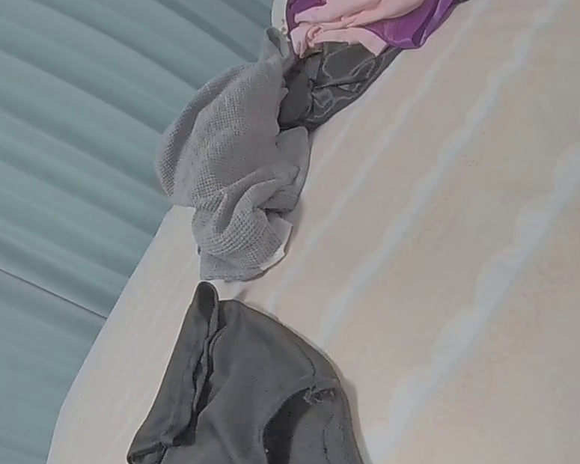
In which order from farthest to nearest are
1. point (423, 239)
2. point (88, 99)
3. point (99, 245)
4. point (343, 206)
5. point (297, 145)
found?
point (99, 245) → point (88, 99) → point (297, 145) → point (343, 206) → point (423, 239)

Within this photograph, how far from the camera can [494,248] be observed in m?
0.153

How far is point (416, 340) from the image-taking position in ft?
0.512

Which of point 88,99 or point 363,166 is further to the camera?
point 88,99

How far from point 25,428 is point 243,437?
2128mm

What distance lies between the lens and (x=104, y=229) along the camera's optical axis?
59.01 inches

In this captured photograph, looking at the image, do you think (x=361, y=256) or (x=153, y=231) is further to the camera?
(x=153, y=231)

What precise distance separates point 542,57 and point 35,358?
1.981 m

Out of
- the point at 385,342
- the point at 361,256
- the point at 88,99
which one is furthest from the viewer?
the point at 88,99

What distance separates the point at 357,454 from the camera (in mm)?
138

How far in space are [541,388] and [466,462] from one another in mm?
34

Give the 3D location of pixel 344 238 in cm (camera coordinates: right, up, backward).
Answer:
(3.5, -0.3, -25.2)

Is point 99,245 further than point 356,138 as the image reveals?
Yes

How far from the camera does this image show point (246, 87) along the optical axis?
38.2cm

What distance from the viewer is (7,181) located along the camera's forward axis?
1330 mm

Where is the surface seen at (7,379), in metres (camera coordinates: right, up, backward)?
(-1.380, -0.629, -1.494)

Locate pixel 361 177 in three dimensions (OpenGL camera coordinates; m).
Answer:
(0.050, 0.039, -0.284)

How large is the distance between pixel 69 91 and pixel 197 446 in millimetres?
1493

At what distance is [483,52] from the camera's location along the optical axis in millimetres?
249

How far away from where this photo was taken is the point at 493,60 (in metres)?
0.235

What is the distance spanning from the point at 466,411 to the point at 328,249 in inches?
6.11

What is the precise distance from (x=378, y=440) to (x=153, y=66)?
1544mm

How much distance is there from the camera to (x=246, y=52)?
1.491 m
